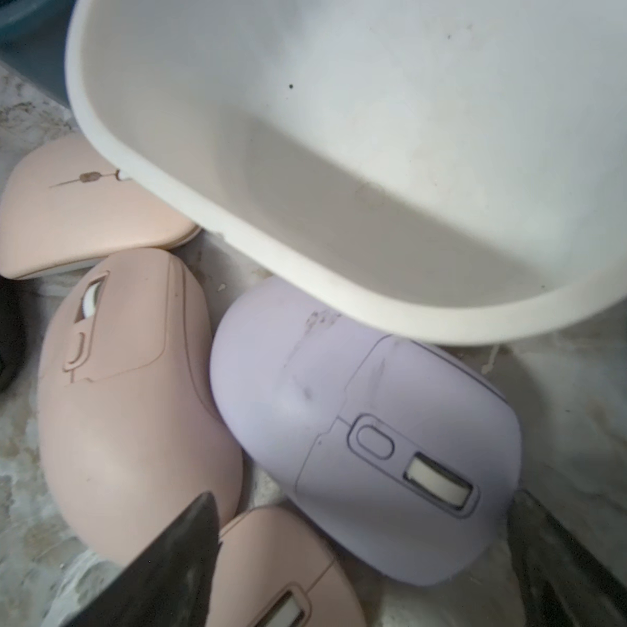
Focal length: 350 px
Along the approach direction, how far must the gripper still advance to reach the white rectangular plastic tub at (467,164)?
Answer: 7.8 cm
Determine the left-right offset of the white rectangular plastic tub at (467,164) from the fingertips.
Answer: right 3.7 cm
